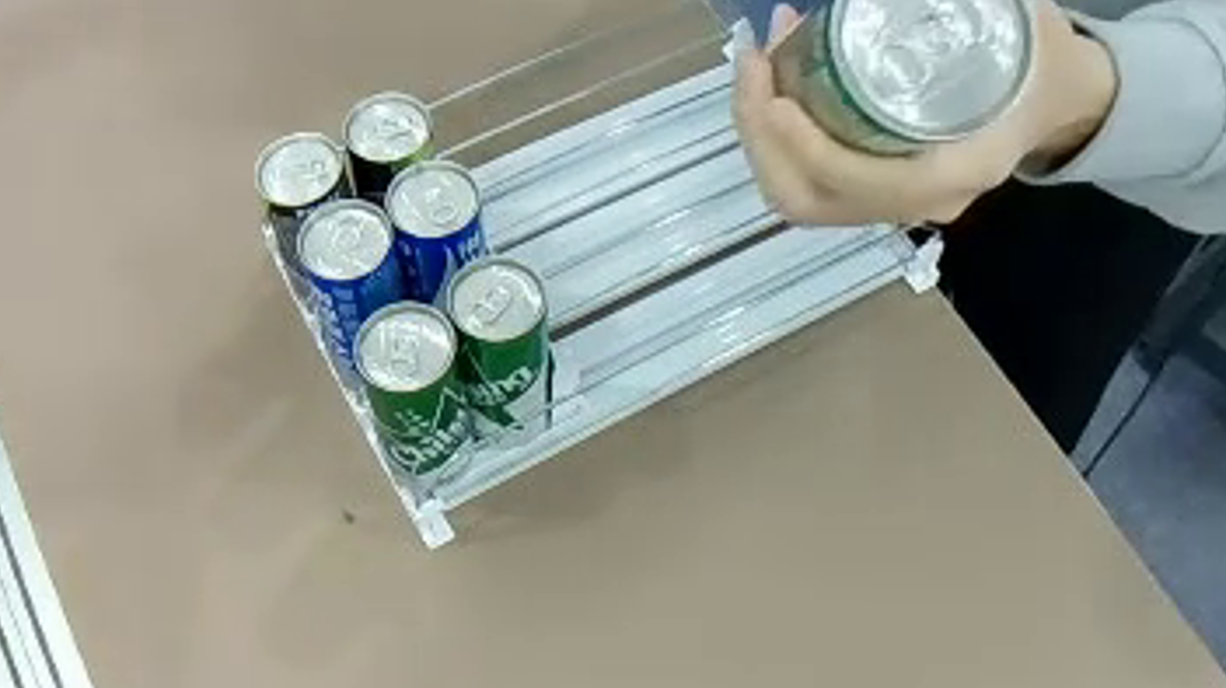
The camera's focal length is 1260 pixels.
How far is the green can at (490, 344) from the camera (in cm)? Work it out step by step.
Physical span ≈ 4.8 cm
Opposite edges: (459, 352), (548, 331)
Span in the image = √((548 − 459)² + (352 − 331)²) = 91 px
Depth = focal length × physical span ÷ span in the image = 1260 × 4.8 ÷ 91 = 66.5 cm
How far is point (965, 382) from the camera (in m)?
0.811
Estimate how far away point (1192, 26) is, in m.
0.473
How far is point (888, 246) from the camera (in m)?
0.838
